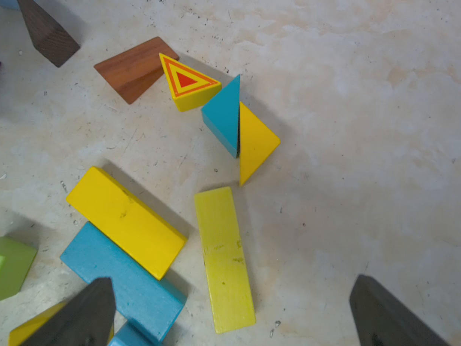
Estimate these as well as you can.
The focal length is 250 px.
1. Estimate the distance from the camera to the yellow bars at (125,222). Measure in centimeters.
17.9
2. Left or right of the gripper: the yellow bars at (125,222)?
left
